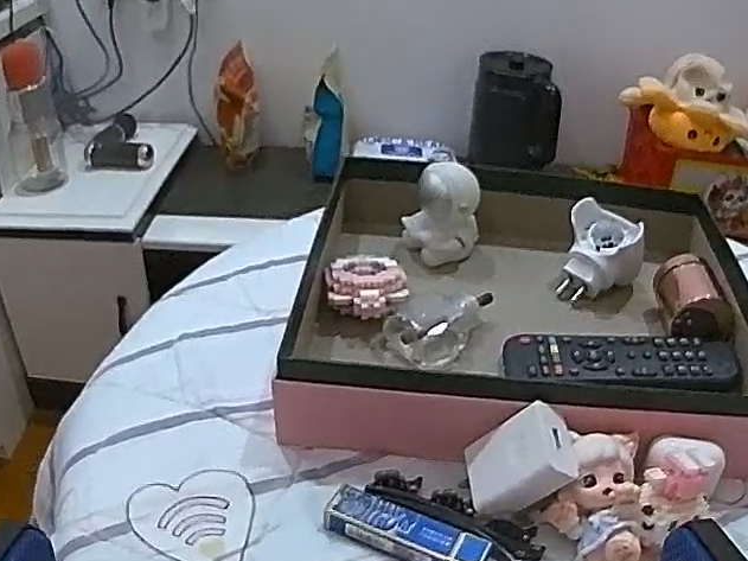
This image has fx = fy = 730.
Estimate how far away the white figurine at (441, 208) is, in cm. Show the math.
Actual size ≈ 7.4 cm
Opposite edges: (438, 266), (445, 161)
Size in pixels = √((445 - 438)² + (266 - 161)²) = 105 px
Distance from the camera = focal length × actual size / size in pixels = 730 × 7.4 / 105 = 51.4 cm
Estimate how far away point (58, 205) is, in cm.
116.3
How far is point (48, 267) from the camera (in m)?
1.172
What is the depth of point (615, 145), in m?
1.360
